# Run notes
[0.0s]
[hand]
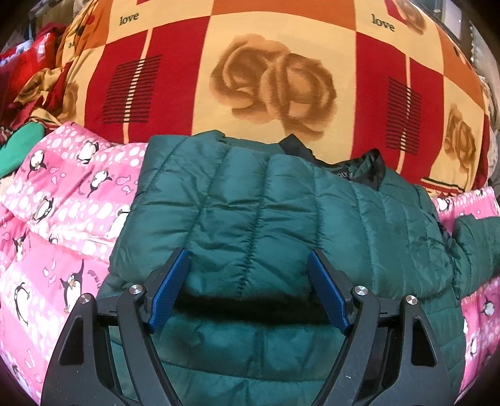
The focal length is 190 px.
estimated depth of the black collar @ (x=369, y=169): 249 millimetres
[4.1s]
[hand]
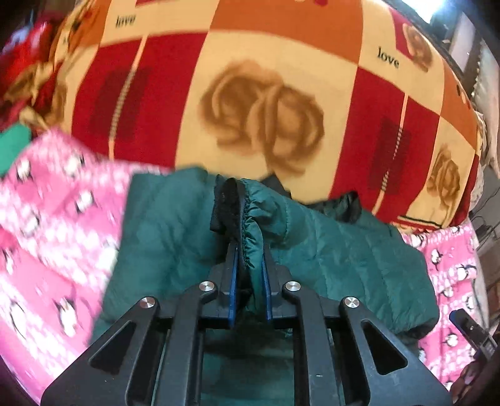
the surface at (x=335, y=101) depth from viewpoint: 258 millimetres
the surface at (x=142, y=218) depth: 166 millimetres
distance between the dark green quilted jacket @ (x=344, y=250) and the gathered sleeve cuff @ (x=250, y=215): 138 millimetres
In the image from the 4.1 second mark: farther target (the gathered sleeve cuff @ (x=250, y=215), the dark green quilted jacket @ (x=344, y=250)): the dark green quilted jacket
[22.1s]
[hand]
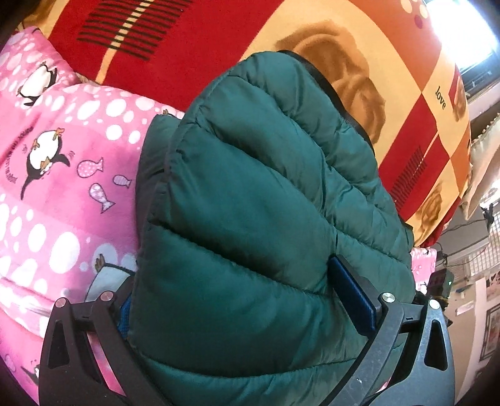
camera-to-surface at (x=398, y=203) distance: 330 millimetres
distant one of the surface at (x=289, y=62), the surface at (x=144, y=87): the surface at (x=144, y=87)
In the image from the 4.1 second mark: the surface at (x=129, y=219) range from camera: 163 millimetres
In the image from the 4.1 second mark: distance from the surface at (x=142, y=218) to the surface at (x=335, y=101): 317 millimetres
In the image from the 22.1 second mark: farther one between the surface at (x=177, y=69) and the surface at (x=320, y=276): the surface at (x=177, y=69)
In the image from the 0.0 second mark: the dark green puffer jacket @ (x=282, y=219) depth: 146 millimetres
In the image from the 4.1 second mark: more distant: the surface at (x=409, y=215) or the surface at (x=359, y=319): the surface at (x=409, y=215)
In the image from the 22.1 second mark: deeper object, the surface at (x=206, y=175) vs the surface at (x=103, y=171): the surface at (x=103, y=171)
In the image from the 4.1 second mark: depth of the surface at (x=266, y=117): 270 millimetres
